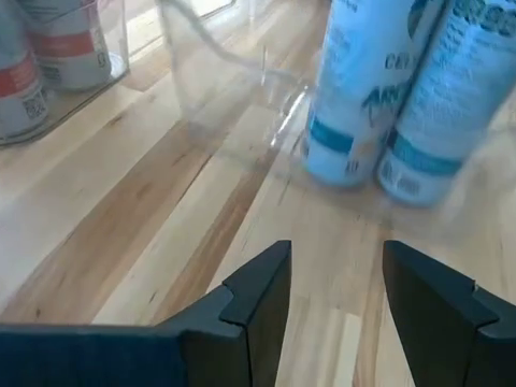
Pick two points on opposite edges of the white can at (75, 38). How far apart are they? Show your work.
Real span ~ 5.5 cm
Opposite edges: (33, 48), (103, 33)
Span in pixels = sqrt((103 - 33)**2 + (48 - 33)**2) = 72 px
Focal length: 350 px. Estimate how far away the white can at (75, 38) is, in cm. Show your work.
Distance = focal length * real span / span in pixels = 350 * 5.5 / 72 = 26.7 cm
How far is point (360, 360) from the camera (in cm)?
18.3
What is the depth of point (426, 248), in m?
0.243
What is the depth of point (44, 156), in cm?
23.7
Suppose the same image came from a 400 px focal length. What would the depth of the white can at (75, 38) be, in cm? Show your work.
Distance = focal length * real span / span in pixels = 400 * 5.5 / 72 = 30.6 cm
